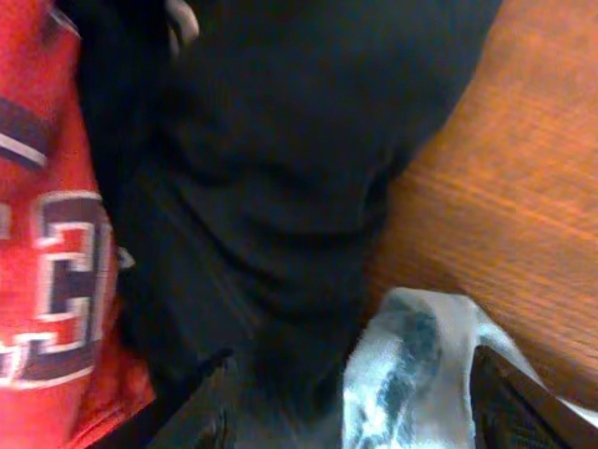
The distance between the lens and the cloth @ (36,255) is 9.3cm.
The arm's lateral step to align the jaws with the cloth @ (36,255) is 7.4cm left.
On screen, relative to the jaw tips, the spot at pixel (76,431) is lower.
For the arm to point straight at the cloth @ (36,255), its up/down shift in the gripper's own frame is 2.5cm up.
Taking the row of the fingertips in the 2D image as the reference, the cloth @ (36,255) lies above it.
